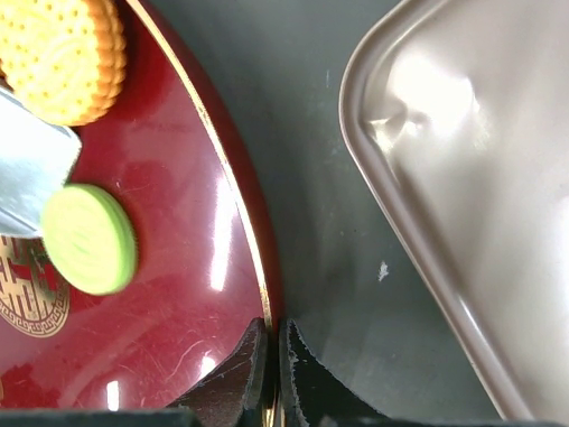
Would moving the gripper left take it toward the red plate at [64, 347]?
Yes
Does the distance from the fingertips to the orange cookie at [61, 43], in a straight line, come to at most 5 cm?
No
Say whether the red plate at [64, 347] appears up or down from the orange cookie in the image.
Down
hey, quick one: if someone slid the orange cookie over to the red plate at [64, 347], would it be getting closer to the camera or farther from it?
Farther
